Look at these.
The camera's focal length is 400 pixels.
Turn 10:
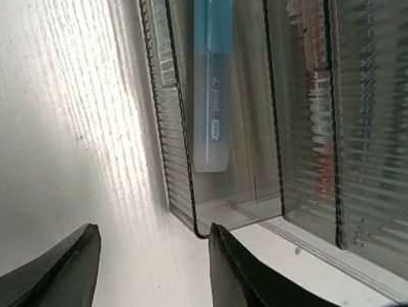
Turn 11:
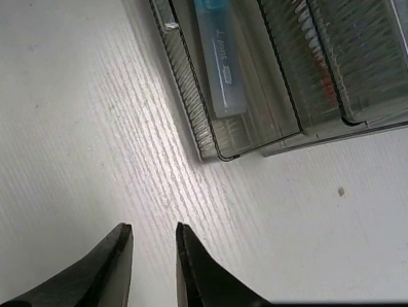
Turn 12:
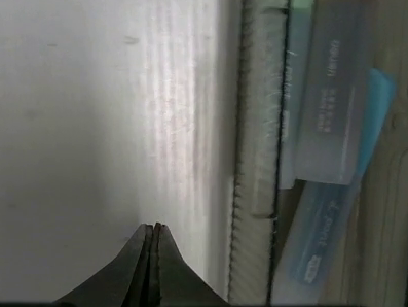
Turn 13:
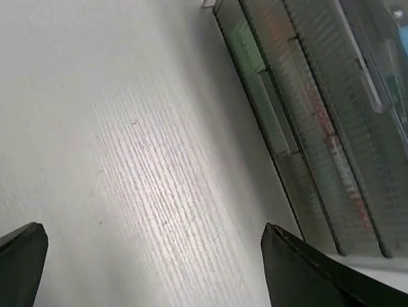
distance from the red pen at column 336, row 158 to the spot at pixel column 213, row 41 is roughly 17 cm
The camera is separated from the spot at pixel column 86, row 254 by 31 cm.
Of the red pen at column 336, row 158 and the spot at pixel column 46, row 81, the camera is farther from the spot at pixel column 46, row 81.
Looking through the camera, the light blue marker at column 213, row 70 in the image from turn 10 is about 25 cm away.
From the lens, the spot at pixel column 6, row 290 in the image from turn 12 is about 17 cm away.
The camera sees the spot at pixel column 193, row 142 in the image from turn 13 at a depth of 35 cm.
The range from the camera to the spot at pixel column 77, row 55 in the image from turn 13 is 35 cm.
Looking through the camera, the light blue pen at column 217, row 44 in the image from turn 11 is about 29 cm away.
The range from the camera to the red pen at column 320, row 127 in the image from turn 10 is 19 cm.
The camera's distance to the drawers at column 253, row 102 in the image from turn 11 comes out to 31 cm.
